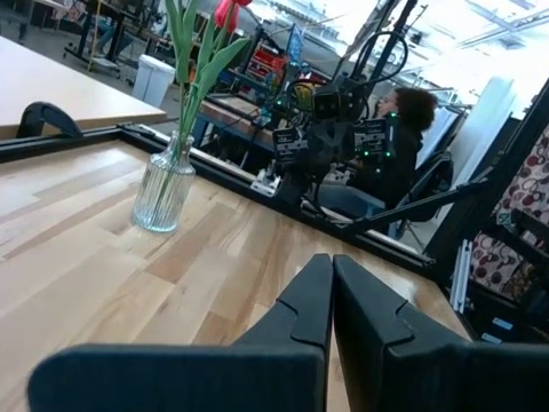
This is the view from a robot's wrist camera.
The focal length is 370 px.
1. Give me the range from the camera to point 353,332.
about 7.8 cm
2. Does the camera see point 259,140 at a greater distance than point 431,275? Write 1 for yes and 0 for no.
1
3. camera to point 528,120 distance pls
about 65.6 cm
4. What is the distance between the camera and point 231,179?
about 76.2 cm
